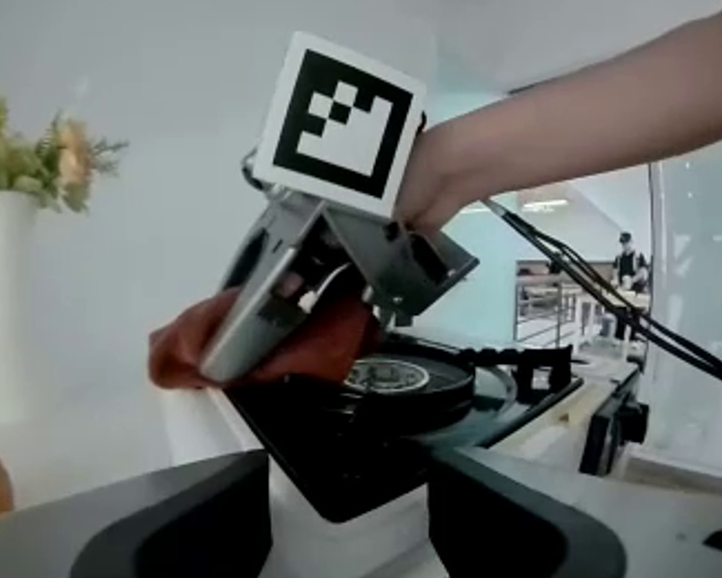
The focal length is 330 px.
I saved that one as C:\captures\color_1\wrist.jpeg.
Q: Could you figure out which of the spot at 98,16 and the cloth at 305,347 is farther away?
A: the spot at 98,16
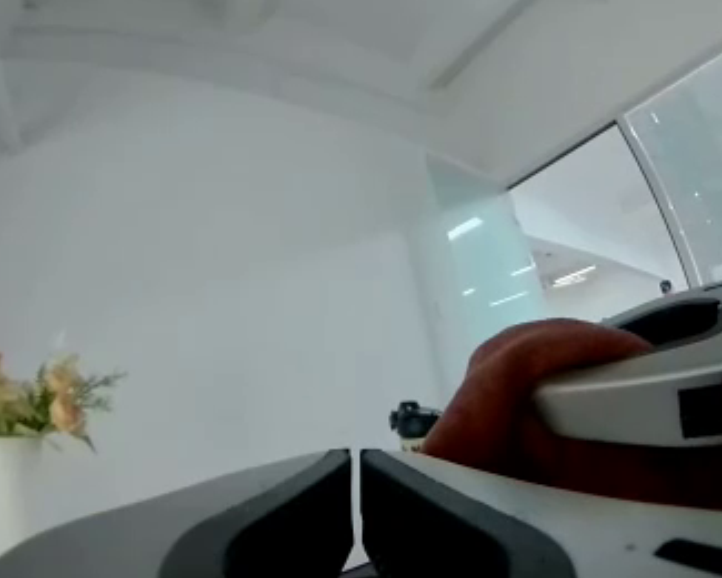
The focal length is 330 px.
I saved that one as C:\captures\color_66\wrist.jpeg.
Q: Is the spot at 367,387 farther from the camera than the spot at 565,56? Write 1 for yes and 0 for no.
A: 0
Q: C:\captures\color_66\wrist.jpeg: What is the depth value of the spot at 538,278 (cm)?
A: 215.4 centimeters
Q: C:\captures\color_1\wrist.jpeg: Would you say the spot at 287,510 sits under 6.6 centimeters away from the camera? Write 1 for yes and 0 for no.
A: 0
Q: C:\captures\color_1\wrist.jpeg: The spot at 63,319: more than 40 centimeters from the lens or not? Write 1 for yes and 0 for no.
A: 1
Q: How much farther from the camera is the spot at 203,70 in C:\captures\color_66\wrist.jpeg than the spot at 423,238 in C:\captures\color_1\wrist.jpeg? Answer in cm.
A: 110.8 centimeters
